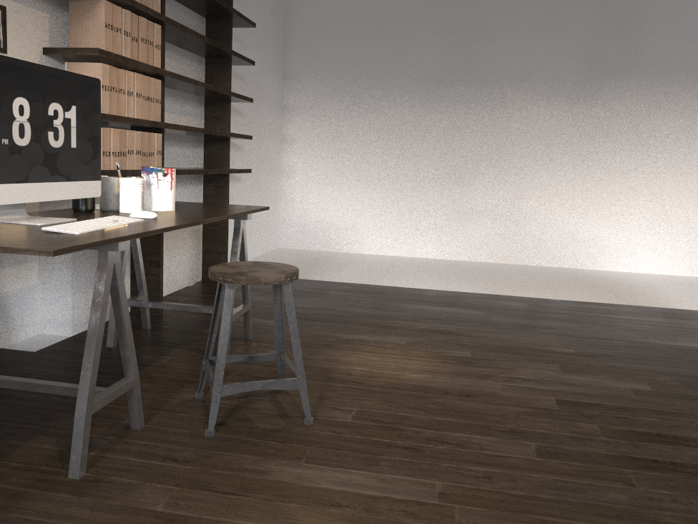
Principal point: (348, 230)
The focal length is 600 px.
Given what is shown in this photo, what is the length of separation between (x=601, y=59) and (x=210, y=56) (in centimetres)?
354

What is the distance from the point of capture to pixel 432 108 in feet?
19.1

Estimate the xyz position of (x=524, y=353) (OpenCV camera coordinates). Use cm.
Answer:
(87, 61, 300)

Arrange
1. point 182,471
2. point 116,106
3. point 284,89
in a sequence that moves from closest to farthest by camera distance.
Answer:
point 182,471 → point 116,106 → point 284,89

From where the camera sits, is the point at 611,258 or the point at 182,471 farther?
the point at 611,258

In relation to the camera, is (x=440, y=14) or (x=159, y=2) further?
(x=440, y=14)

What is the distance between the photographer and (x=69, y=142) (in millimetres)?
2126

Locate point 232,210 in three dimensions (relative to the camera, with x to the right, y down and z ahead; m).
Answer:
(-0.54, -0.09, 2.77)

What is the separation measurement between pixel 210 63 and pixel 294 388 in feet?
9.46

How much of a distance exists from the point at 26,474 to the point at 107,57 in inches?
68.7

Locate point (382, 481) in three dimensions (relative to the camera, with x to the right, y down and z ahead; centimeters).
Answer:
(10, 72, 173)

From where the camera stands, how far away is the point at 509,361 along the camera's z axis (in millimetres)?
2848

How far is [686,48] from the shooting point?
17.6 feet

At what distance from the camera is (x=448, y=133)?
582 cm

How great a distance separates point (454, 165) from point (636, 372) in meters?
3.34

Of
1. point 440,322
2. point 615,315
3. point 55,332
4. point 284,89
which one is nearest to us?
point 55,332

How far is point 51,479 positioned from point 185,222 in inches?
36.3

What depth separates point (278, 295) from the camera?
2289 millimetres

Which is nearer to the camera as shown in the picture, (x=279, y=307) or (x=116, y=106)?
(x=279, y=307)

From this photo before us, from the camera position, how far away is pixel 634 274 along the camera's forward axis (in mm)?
5520

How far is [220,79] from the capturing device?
425 centimetres

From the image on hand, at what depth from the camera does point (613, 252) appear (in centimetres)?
565

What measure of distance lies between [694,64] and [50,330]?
5495mm
